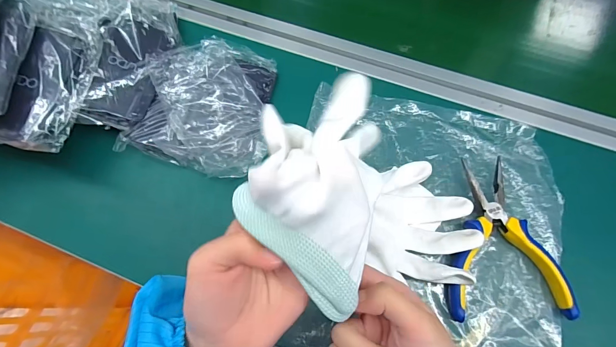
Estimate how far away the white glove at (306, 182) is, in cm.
18.5
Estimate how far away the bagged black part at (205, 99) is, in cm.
34.4
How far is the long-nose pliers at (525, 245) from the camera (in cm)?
30.0
